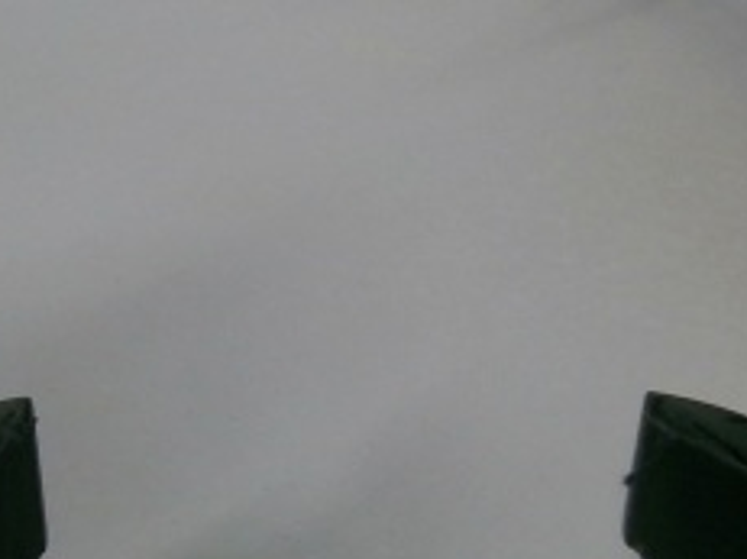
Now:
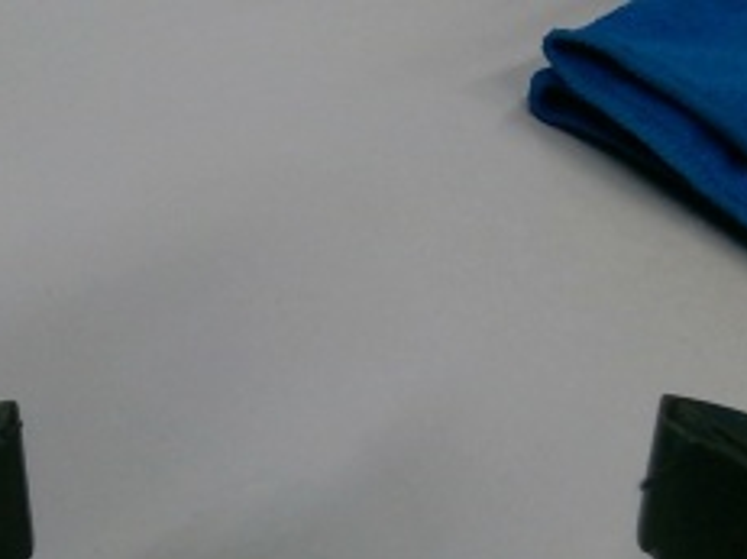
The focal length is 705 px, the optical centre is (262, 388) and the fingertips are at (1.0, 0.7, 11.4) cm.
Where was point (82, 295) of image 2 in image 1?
[102, 301]
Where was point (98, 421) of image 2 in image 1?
[116, 422]
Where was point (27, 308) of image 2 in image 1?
[48, 314]
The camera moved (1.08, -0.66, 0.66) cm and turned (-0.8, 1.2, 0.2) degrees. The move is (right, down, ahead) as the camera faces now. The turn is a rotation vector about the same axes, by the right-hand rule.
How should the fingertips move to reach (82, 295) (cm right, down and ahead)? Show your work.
Match in image 1: (102, 301)
Lens distortion: small
Corrected for the turn = (102, 301) rotated by (0.8, -1.2, -0.2) degrees = (86, 291)
Parallax in x = 86 − 82 = 4 px, too small to triangulate
Depth by eye ≈ 17.2 cm
Right of the camera = (x − centre x) × depth / focal length = (82 − 262) × 17.2 / 705 = -4.4 cm
Down from the camera = (y − centre y) × depth / focal length = (295 − 388) × 17.2 / 705 = -2.3 cm
From the fingertips = (right, down, depth) − fingertips = (-4.4, -2.3, 17.2) − (1.0, 0.7, 11.4) = (-5.4, -3.0, 5.8) cm
Between the fingers? no
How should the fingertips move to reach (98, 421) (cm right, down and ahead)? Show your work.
Match in image 1: (116, 422)
Lens distortion: small
Corrected for the turn = (116, 422) rotated by (0.8, -1.2, -0.2) degrees = (101, 413)
Parallax in y = 413 − 421 = -8 px, too small to triangulate
Depth by eye ≈ 15.4 cm
Right of the camera = (x − centre x) × depth / focal length = (98 − 262) × 15.4 / 705 = -3.6 cm
Down from the camera = (y − centre y) × depth / focal length = (421 − 388) × 15.4 / 705 = 0.7 cm
From the fingertips = (right, down, depth) − fingertips = (-3.6, 0.7, 15.4) − (1.0, 0.7, 11.4) = (-4.6, 0.0, 4.0) cm
Between the fingers? no
